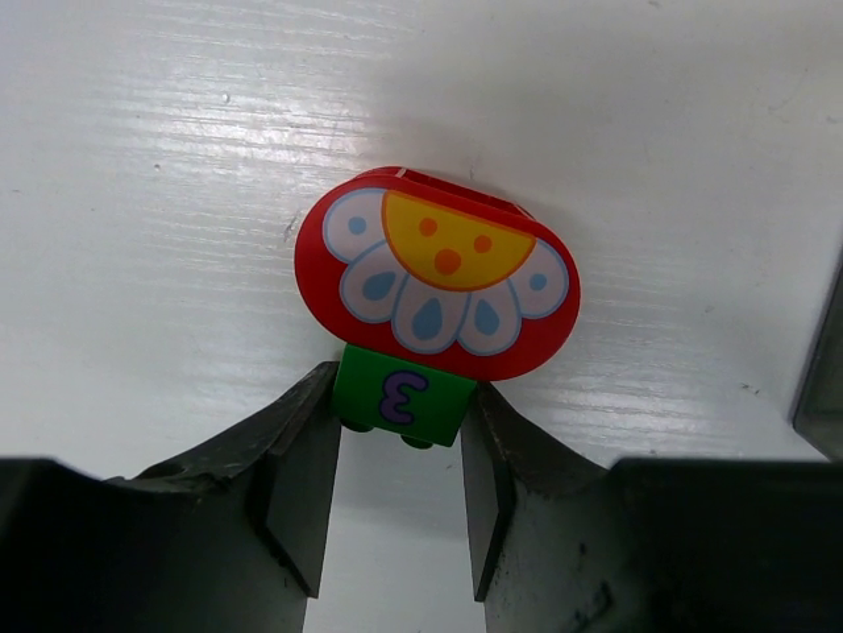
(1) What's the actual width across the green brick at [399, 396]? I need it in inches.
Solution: Around 0.6in, I'd say.
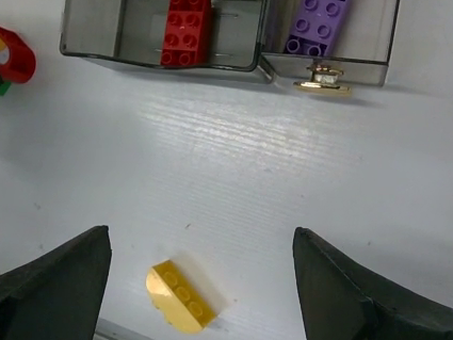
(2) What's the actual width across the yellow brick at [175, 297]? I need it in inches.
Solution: Around 1.3in, I'd say.
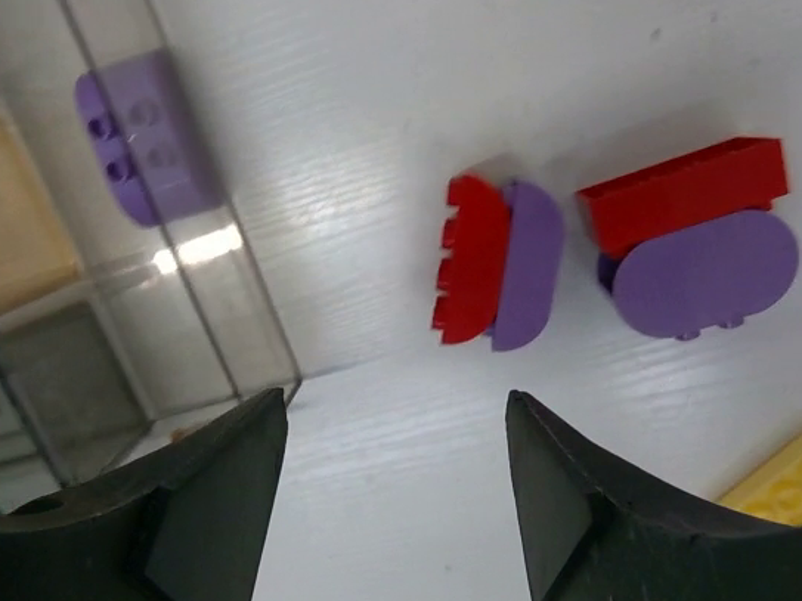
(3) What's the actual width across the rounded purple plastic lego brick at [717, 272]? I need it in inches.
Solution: Around 1.5in, I'd say.
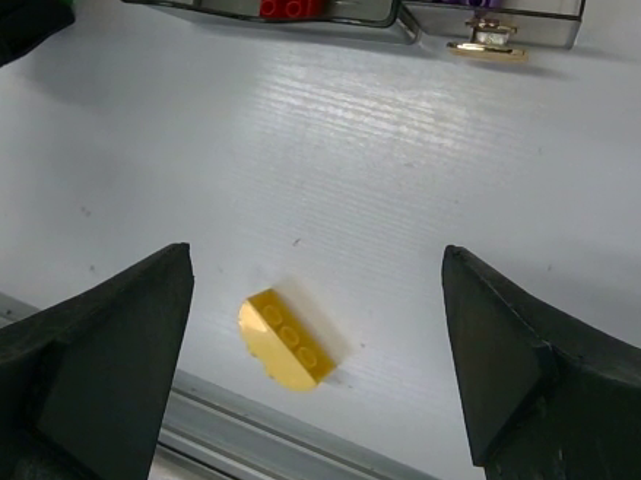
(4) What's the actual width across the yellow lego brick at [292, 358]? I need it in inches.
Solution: Around 1.3in, I'd say.
